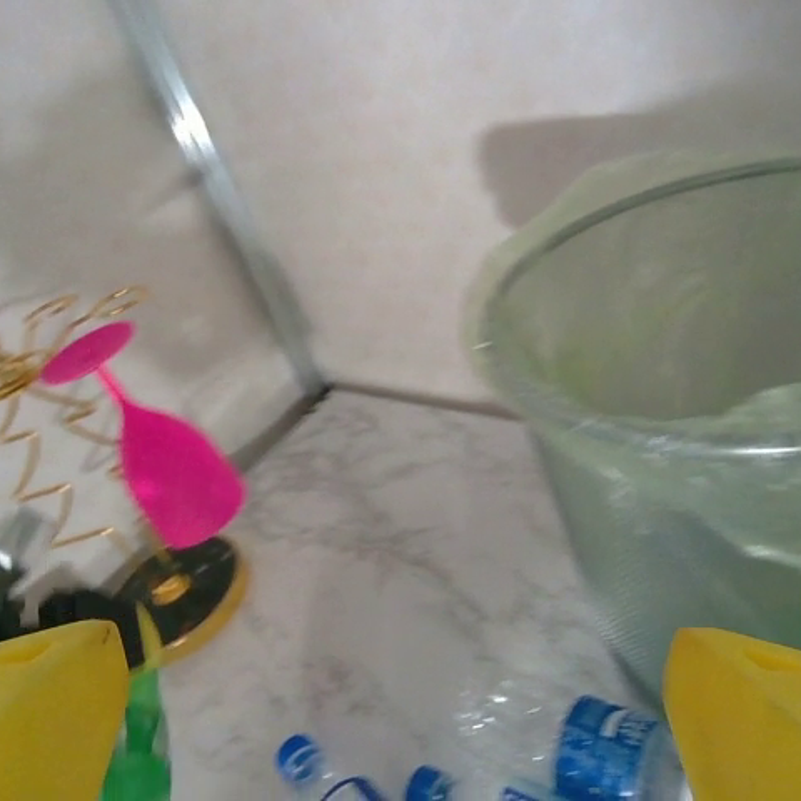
Holding the gripper in place, does the blue cap at (x=297, y=760) have to shift left to align with it horizontally? Yes or no?

No.

Which vertical direction in the image leads the gripper away from the blue cap at (x=297, y=760)?

up

I need the blue cap at (x=297, y=760) at the blue label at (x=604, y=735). Do I move it left or right in the picture?

right

